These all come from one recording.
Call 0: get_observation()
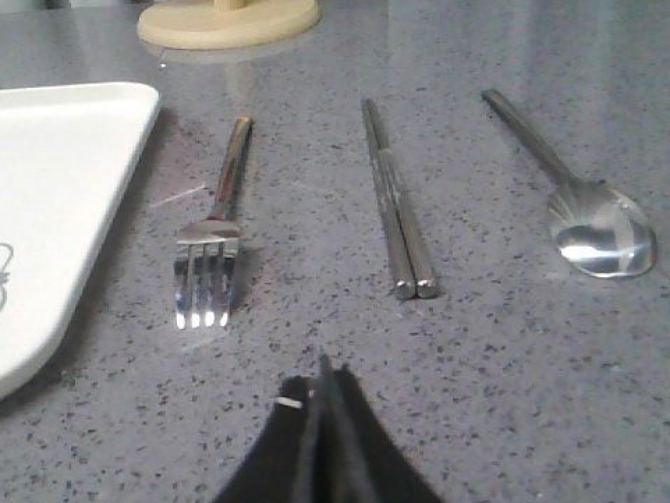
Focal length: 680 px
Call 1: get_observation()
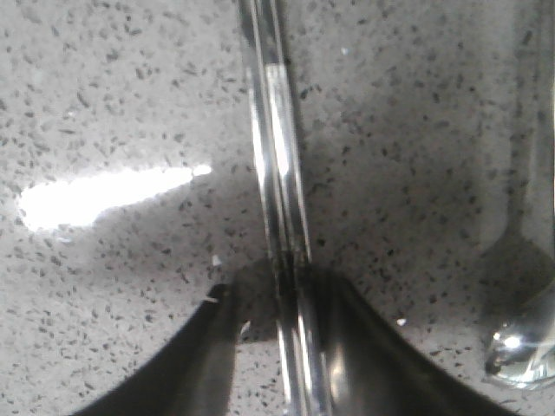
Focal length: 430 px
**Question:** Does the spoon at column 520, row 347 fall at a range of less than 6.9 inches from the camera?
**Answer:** Yes

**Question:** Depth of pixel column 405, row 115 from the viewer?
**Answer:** In camera coordinates, pixel column 405, row 115 has a depth of 4.5 inches.

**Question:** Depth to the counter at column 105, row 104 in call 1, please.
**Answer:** The camera sees the counter at column 105, row 104 in call 1 at a depth of 4.3 inches.

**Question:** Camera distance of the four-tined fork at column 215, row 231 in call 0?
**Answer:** The four-tined fork at column 215, row 231 in call 0 appears at a camera distance of 9.9 inches.

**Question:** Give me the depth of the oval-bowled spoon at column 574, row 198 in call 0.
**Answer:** The depth of the oval-bowled spoon at column 574, row 198 in call 0 is 10.9 inches.

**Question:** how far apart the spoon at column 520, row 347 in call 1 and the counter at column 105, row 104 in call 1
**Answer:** The spoon at column 520, row 347 in call 1 and the counter at column 105, row 104 in call 1 are 5.6 inches apart.

